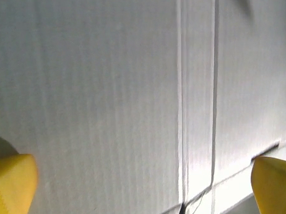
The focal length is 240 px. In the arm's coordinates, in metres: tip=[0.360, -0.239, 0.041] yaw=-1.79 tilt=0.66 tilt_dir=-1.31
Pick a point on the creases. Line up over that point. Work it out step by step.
Creases: at (180, 88)
Going straight down, the gripper lands at: (109, 142)
Error right in the image ≈ 0.043 m
Error up in the image ≈ 0.021 m
Image right, in the arm's axes = (cos(yaw), sin(yaw)) = (cos(-1.79), sin(-1.79)) = (-0.217, -0.976)
Image up, in the arm's axes = (-sin(yaw), cos(yaw)) = (0.976, -0.217)
Move = error right × image right + error up × image up = 0.043 × (-0.217, -0.976) + 0.021 × (0.976, -0.217) = (0.011, -0.047) m
Target = tip + move = (0.360, -0.239) + (0.011, -0.047) = (0.371, -0.286) m
Length of the move = √(0.011² + (-0.047)²) = 0.048 m
Lined up to begin with (within 0.02 m)? 0.048 ≥ 0.02, so no
